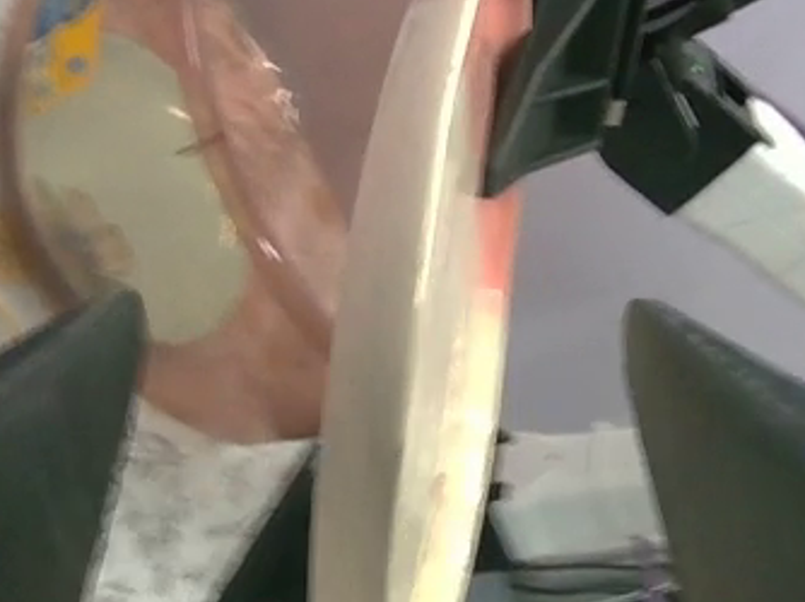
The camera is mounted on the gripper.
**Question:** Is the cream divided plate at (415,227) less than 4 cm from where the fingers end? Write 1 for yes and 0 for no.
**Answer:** 1

